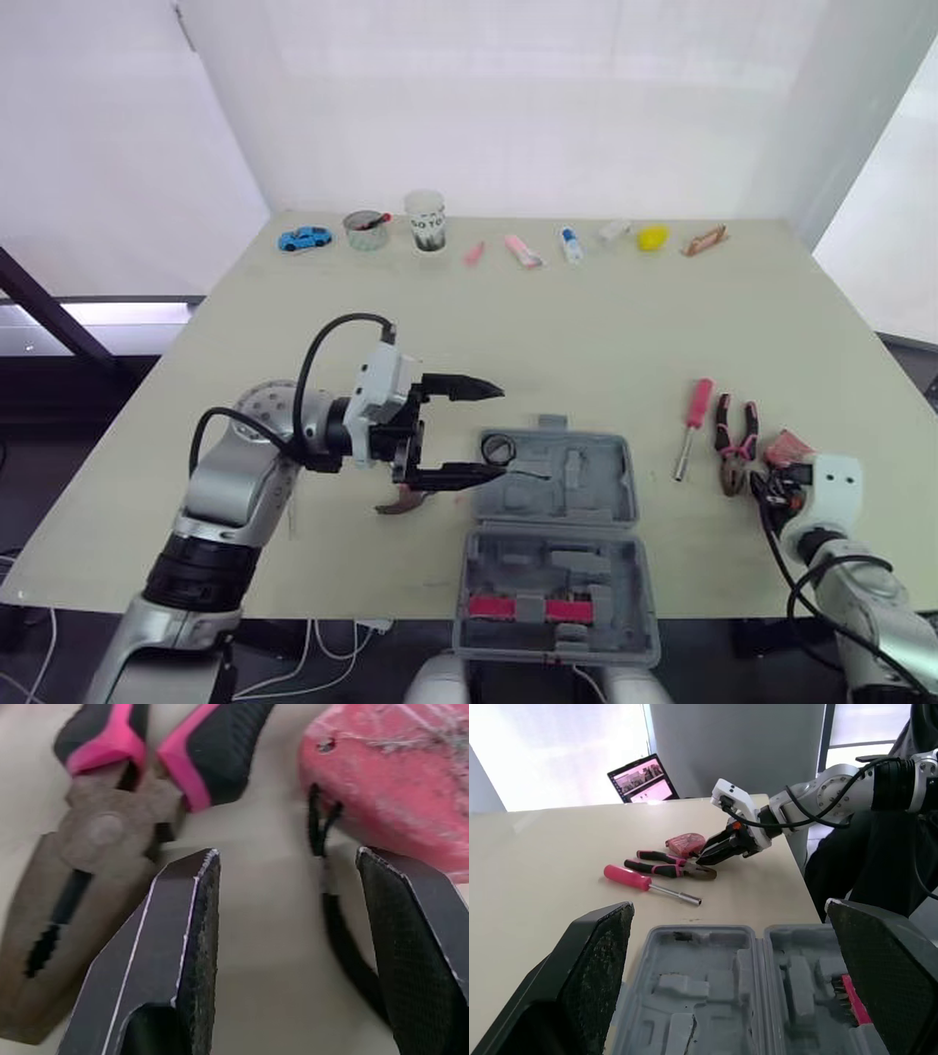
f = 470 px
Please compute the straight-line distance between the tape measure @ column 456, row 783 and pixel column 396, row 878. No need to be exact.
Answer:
4 centimeters.
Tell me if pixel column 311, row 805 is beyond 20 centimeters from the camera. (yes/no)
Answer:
No.
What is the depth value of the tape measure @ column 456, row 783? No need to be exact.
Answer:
10 centimeters.
